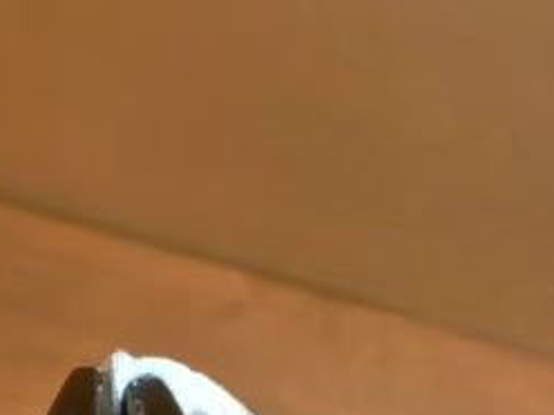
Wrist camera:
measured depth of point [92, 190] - 33.3 inches
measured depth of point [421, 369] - 33.1 inches
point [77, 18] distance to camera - 27.4 inches
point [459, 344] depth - 34.7 inches
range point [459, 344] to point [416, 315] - 2.1 inches
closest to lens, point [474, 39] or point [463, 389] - point [474, 39]
